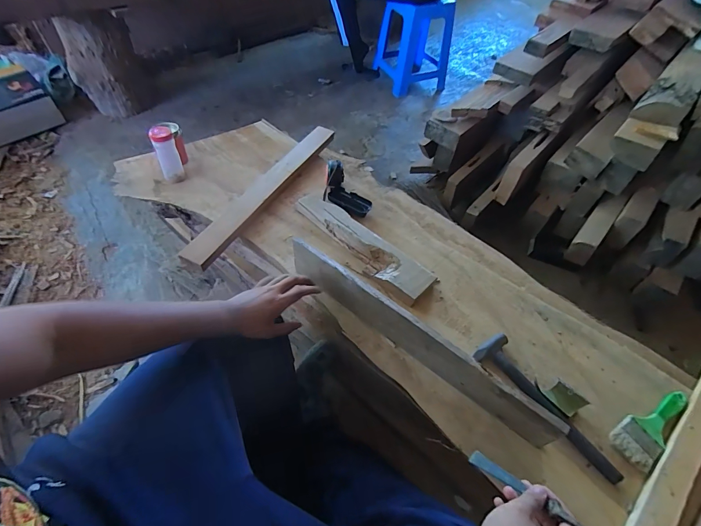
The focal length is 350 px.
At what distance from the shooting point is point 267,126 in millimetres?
1069

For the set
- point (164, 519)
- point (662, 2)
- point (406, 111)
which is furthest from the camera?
point (406, 111)

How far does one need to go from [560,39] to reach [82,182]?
6.288 feet

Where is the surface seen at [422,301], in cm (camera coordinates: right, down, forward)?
(14.9, 7.9, 74.0)

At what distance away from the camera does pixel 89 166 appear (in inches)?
59.85

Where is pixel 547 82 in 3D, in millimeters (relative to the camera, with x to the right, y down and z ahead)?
(708, -651, 1293)

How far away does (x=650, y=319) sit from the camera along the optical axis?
1197 millimetres

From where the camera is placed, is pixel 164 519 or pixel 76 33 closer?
pixel 164 519

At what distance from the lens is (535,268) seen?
1378 mm

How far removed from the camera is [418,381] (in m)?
0.634

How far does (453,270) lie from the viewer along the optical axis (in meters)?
0.803

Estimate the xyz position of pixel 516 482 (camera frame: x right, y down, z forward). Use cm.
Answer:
(21.4, 28.3, 45.9)

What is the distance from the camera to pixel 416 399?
0.608 meters

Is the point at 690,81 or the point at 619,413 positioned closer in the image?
the point at 619,413

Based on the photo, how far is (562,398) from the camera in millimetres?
637

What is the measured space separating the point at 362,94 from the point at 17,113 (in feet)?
5.459

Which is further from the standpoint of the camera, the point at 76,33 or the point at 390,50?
the point at 390,50

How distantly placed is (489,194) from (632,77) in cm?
58.9

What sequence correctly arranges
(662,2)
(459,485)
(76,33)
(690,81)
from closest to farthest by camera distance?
(459,485)
(690,81)
(662,2)
(76,33)

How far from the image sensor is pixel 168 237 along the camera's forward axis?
1336 millimetres

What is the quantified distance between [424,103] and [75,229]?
5.985 ft

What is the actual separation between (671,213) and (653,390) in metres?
0.740

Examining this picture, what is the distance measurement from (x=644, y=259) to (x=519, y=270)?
1.764 feet
